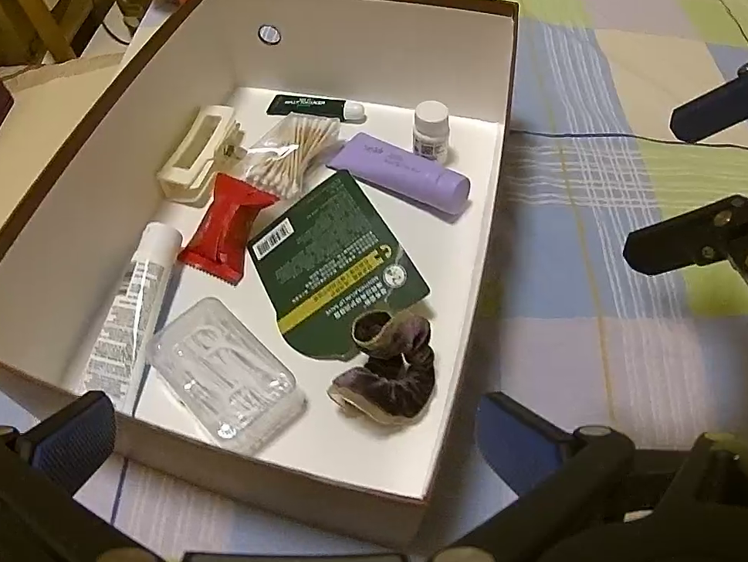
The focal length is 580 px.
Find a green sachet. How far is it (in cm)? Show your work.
Position in the image: (335, 266)
Endpoints: (276, 315), (391, 230)
Size in the image = sqrt((391 - 276)^2 + (315 - 230)^2) = 143 px
Real size: about 9.0 cm
Distance = focal length * real size / size in the image = 580 * 9.0 / 143 = 36.5 cm
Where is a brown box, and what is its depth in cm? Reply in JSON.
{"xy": [231, 463], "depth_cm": 21.5}
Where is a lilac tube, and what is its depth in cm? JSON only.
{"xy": [396, 170], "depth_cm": 40.1}
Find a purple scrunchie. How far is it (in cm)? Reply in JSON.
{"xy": [384, 363], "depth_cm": 30.7}
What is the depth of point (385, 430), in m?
0.313
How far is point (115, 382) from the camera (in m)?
0.340
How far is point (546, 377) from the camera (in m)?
0.317
